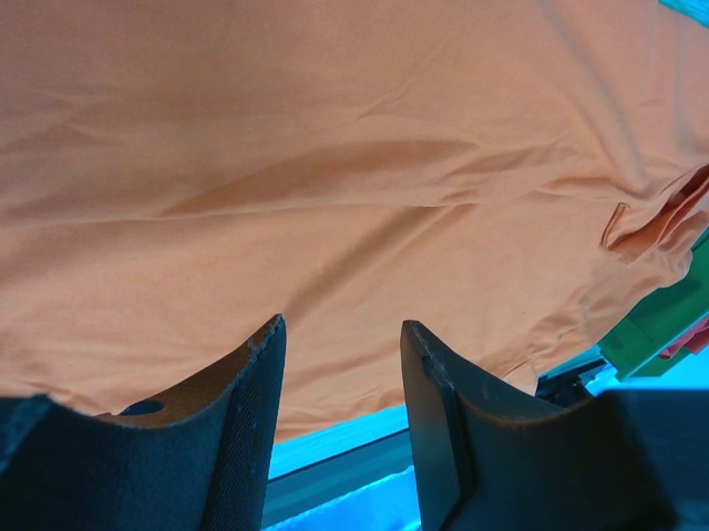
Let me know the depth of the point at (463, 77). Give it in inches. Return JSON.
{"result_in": 7.0}
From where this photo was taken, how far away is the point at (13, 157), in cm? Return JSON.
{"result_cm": 12.2}
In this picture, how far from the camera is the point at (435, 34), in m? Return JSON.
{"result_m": 0.159}
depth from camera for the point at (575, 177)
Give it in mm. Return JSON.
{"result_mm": 272}
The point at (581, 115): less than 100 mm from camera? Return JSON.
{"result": false}
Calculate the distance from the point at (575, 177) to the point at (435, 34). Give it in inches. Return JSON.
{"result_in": 6.3}
